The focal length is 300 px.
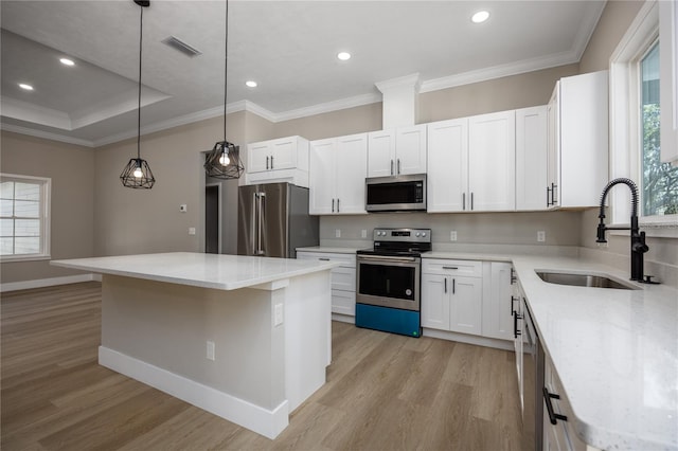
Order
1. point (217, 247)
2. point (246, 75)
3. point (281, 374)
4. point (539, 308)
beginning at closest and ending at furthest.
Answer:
point (539, 308), point (281, 374), point (246, 75), point (217, 247)

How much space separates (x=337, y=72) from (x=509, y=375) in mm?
3521

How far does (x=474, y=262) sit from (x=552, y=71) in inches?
87.3

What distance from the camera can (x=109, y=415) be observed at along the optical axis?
75.5 inches

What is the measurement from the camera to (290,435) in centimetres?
173

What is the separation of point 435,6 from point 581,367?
284 centimetres

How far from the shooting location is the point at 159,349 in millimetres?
2240

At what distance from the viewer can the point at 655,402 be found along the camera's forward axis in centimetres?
48

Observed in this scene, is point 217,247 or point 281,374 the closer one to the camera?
point 281,374

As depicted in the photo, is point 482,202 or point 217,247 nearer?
point 482,202

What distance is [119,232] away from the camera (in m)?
6.02

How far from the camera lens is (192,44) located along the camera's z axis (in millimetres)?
3072

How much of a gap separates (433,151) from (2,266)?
24.4ft

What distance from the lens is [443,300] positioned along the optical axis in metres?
3.13

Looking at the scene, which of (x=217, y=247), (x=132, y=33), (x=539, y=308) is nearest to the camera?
(x=539, y=308)

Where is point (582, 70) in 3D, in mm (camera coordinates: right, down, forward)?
(2411, -1539, 2980)

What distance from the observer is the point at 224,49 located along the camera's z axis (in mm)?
3145

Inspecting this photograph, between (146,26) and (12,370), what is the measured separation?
3209 mm

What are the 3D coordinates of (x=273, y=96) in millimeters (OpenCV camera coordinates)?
(-918, -1813, 4234)

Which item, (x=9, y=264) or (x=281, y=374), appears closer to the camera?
(x=281, y=374)

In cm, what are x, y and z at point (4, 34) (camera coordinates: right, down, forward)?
(-341, -195, 306)

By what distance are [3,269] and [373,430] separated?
23.2 feet

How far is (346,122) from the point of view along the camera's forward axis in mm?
4336
